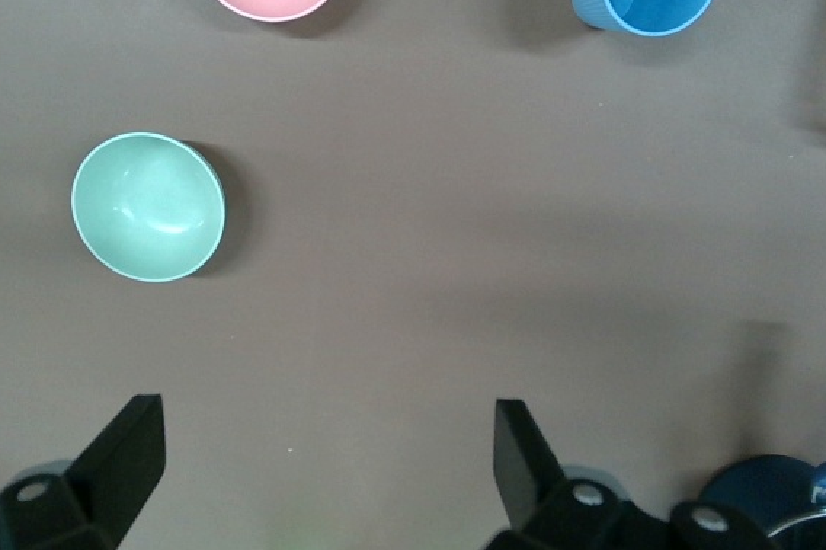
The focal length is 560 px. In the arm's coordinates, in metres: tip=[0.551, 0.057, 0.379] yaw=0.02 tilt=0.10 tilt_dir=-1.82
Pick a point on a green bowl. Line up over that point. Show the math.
Green bowl: at (146, 195)
Spot straight below the gripper: (366, 185)
Gap right in the image ≈ -0.211 m
Gap up in the image ≈ -0.008 m
Image right, in the arm's axes = (cos(yaw), sin(yaw)) = (cos(0.02), sin(0.02)) = (1.000, 0.020)
Image up, in the arm's axes = (-sin(yaw), cos(yaw)) = (-0.020, 1.000)
Move = gap right × image right + gap up × image up = -0.211 × (1.000, 0.020) + (-0.008) × (-0.020, 1.000) = (-0.211, -0.012) m
Goal = tip + move = (0.551, 0.057) + (-0.211, -0.012) = (0.340, 0.045) m
Length of the move = √((-0.211)² + (-0.012)²) = 0.211 m
Lined up already (within 0.02 m)? 0.211 ≥ 0.02, so no
